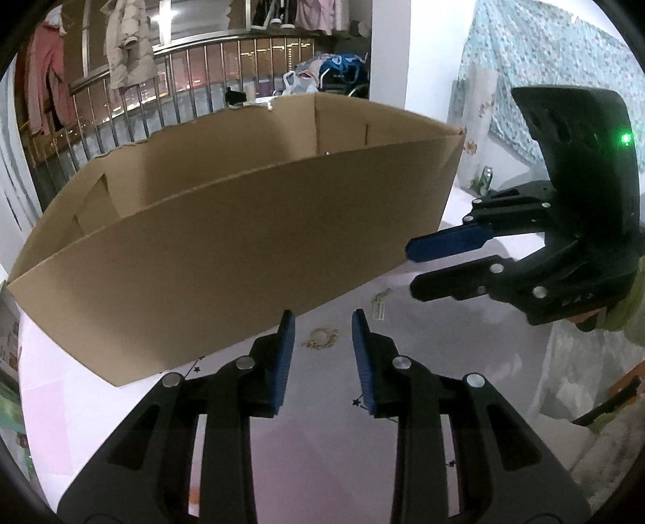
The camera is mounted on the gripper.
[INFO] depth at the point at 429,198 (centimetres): 16.3
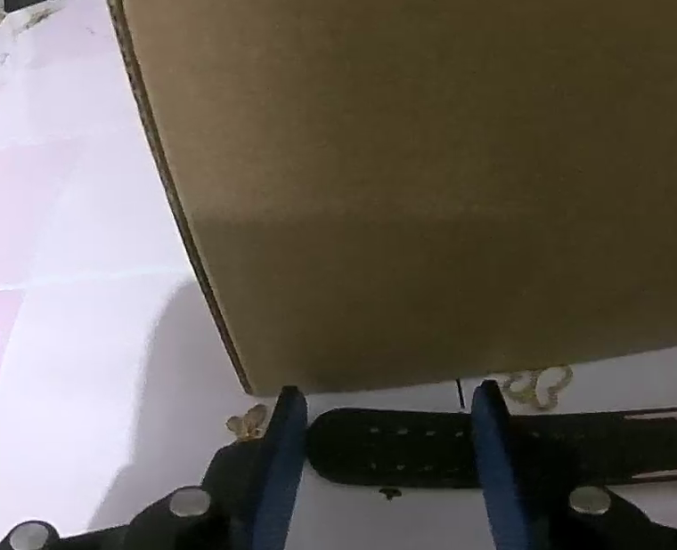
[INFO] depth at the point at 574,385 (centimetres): 13.1
